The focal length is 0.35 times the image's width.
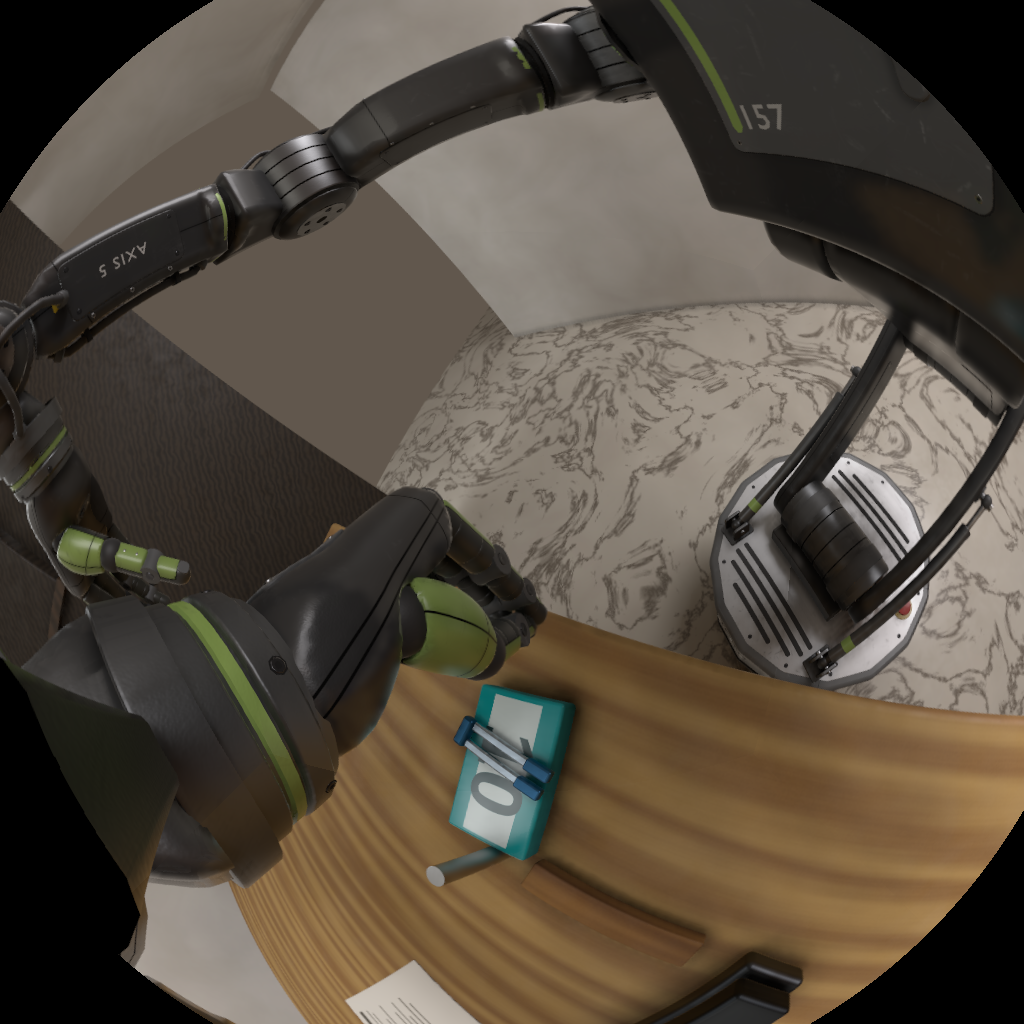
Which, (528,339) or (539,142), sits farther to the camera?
(528,339)

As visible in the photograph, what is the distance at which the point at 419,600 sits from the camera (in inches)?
3.76

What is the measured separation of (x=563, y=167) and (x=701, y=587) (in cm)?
161.3

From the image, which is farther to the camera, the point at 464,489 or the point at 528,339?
the point at 528,339

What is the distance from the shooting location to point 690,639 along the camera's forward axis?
809 millimetres

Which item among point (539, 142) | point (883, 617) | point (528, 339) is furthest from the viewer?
point (528, 339)

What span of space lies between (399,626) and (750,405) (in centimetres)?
129.0

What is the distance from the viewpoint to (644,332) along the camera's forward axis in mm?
1445

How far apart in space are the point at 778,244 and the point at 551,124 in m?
1.367

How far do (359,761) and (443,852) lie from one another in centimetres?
15.3

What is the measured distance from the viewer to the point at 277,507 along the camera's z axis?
0.889 m

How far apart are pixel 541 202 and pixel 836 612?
174.4 cm

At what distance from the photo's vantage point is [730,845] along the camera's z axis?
0.120 metres

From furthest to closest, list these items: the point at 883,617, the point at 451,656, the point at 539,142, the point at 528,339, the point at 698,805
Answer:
the point at 528,339 > the point at 539,142 > the point at 883,617 > the point at 698,805 > the point at 451,656

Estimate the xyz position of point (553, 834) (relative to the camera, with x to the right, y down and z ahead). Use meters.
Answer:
(0.030, 0.235, 0.184)

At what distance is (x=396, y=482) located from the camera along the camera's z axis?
204.4 cm

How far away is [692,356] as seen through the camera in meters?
1.222

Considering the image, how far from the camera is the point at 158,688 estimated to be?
2.9 centimetres

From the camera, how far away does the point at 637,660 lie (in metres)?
0.224

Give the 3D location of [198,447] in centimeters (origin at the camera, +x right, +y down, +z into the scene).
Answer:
(-84.0, -17.3, 68.6)

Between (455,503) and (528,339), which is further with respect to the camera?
(528,339)

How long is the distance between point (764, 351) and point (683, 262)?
53.2 centimetres

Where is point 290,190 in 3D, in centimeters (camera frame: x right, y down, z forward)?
(-18.0, -26.1, 16.4)
